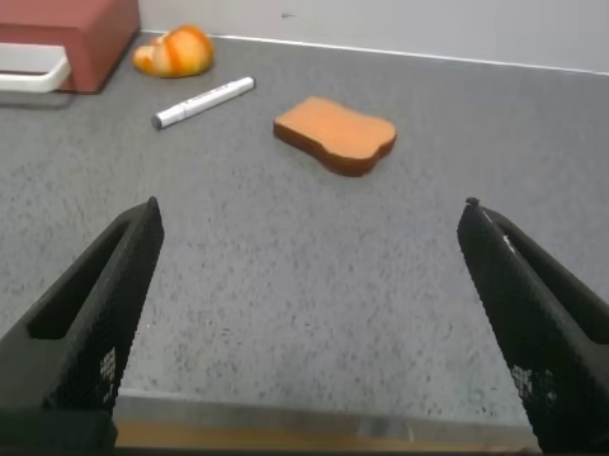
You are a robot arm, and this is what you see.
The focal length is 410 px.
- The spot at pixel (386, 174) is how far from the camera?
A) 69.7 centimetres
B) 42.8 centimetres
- B) 42.8 centimetres
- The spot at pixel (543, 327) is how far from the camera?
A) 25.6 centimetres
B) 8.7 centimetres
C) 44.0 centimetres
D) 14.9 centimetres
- B) 8.7 centimetres
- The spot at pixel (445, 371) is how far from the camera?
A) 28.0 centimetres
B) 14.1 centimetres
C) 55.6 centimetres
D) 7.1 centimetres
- A) 28.0 centimetres
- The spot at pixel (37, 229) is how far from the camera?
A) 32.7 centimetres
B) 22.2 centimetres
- A) 32.7 centimetres
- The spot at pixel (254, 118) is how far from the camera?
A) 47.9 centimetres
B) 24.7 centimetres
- A) 47.9 centimetres
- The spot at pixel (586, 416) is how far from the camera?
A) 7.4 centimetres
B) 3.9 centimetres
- A) 7.4 centimetres
